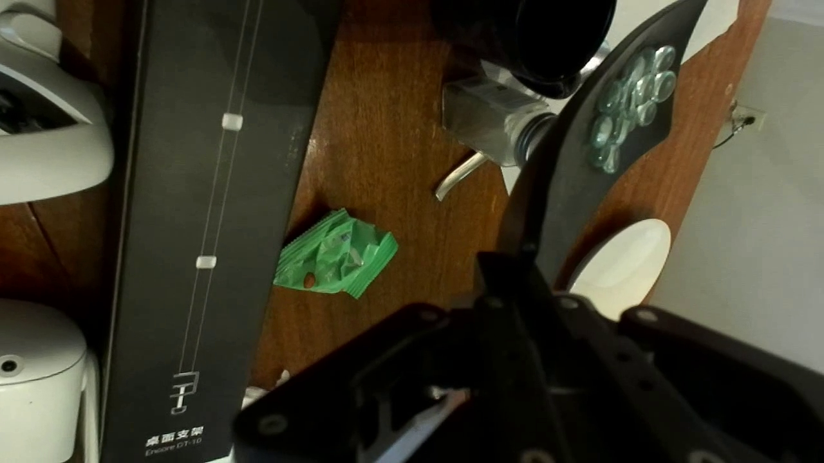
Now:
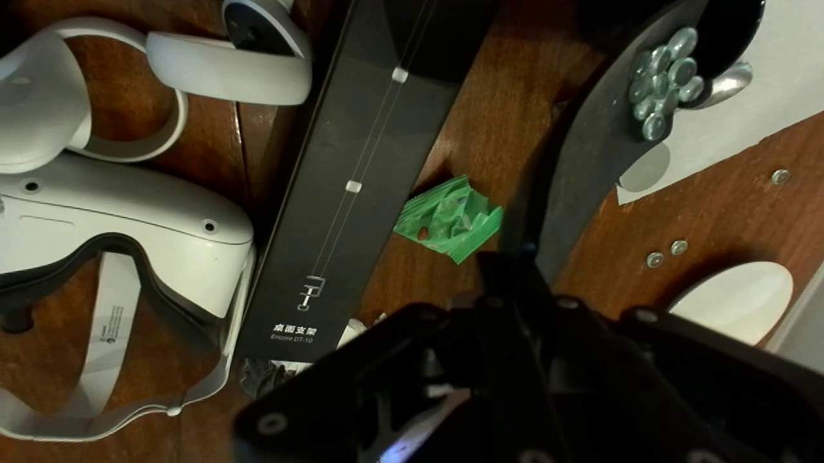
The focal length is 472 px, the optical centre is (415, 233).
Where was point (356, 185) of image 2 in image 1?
[210, 259]
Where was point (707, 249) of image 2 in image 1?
[595, 218]
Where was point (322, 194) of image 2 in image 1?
[168, 275]
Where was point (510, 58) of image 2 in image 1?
[367, 70]
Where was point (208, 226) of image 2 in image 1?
[8, 365]
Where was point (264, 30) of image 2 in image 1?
[24, 95]
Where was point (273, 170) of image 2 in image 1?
[99, 252]
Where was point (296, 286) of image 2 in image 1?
[162, 390]
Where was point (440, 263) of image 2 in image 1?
[337, 302]
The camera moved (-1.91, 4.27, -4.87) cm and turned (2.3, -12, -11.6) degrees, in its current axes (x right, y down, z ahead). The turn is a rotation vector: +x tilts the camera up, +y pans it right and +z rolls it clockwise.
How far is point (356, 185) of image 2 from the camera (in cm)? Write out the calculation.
In image 1: (210, 259)
Lens distortion: small
With the camera's turn undone = (210, 259) rotated by (-2.3, 12, 11.6) degrees = (316, 246)
Disparity in y = 246 - 185 = 61 px
Pixels from centre = 246 - 233 = 13 px
Depth = (focal length × move down - pixels from centre × move ahead) / disparity = (472 × 4.27 - 13 × (-4.87)) / 61 = (2015.44 - (-63.31)) / 61 = 2078.75 / 61 = 34.1 cm
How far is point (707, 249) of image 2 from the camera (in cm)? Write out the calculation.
In image 1: (595, 218)
Lens distortion: small
With the camera's turn undone = (595, 218) rotated by (-2.3, 12, 11.6) degrees = (717, 288)
Disparity in y = 288 - 249 = 39 px
Pixels from centre = 288 - 233 = 55 px
Depth = (focal length × move down - pixels from centre × move ahead) / disparity = (472 × 4.27 - 55 × (-4.87)) / 39 = (2015.44 - (-267.85)) / 39 = 2283.29 / 39 = 58.5 cm
